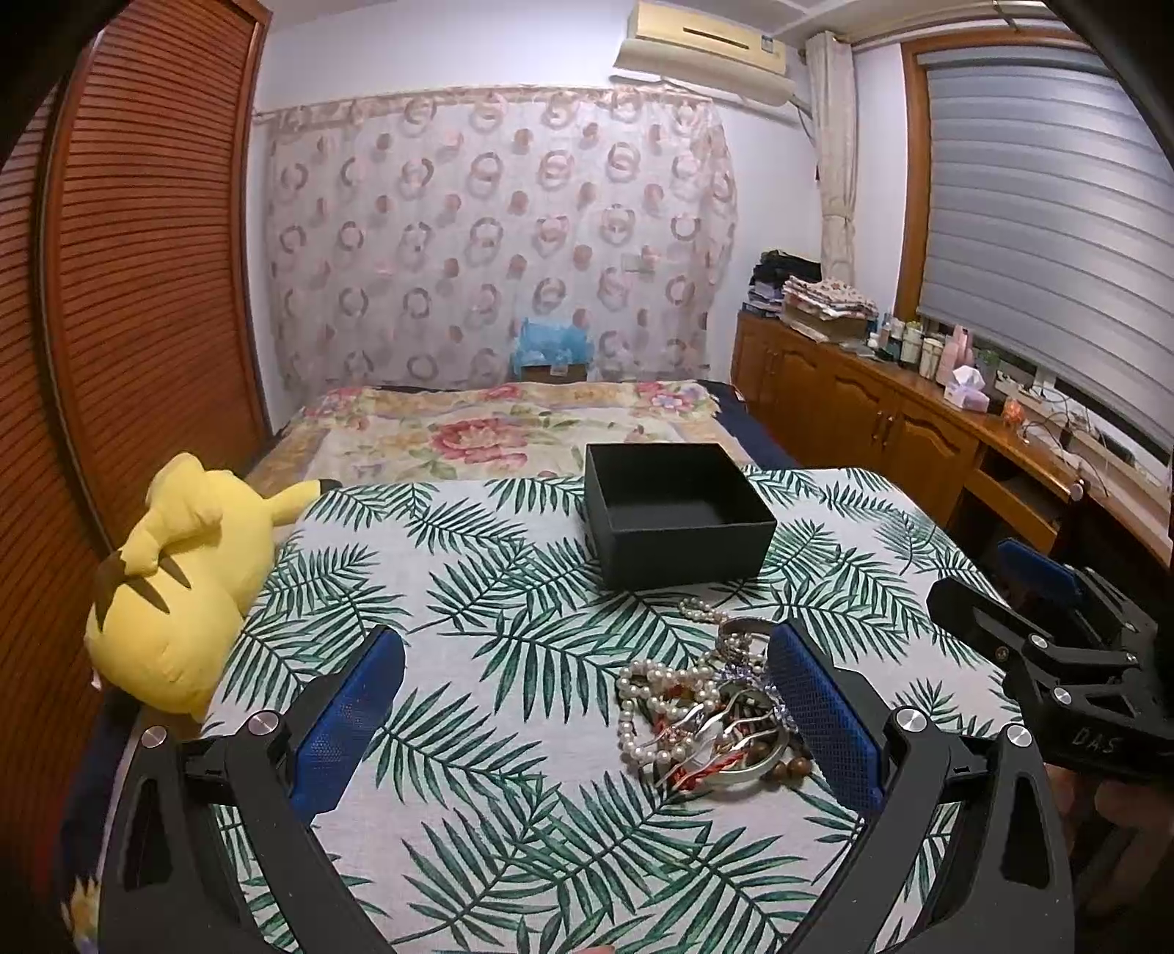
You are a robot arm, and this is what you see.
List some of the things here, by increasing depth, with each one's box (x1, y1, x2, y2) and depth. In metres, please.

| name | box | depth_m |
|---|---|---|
| white pearl necklace | [616, 660, 721, 768] | 0.261 |
| black box | [585, 443, 776, 589] | 0.413 |
| wooden cabinet | [880, 398, 978, 525] | 1.113 |
| pink bottle | [936, 326, 969, 386] | 1.119 |
| wooden cabinet | [820, 363, 895, 470] | 1.433 |
| patterned curtain | [266, 87, 737, 400] | 1.695 |
| wooden cabinet | [760, 335, 824, 467] | 1.818 |
| blue plastic bag | [512, 318, 594, 376] | 2.028 |
| wooden cabinet | [731, 323, 770, 420] | 2.153 |

